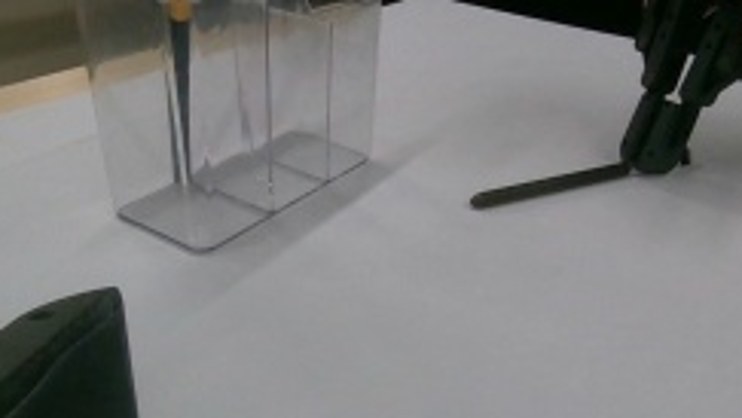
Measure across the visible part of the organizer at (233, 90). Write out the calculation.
Real size ≈ 13.0 cm
Edges: (98, 117), (373, 79)
Size in pixels = √((373 - 98)² + (117 - 79)²) = 278 px
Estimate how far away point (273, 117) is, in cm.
27.7
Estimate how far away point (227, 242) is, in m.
0.282
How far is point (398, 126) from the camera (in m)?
0.405
